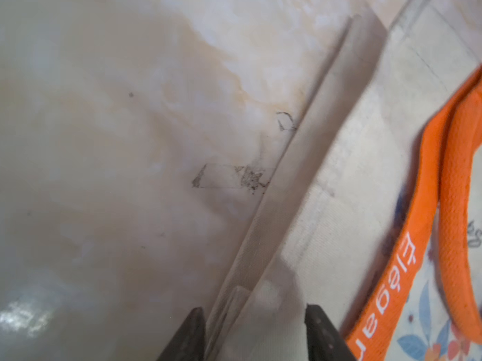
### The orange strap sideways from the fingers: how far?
Estimate: 0.139 m to the right.

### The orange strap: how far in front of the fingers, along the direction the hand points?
Roughly 0.089 m ahead of the tips.

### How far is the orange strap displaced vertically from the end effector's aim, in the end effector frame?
A correction of 0.062 m up.

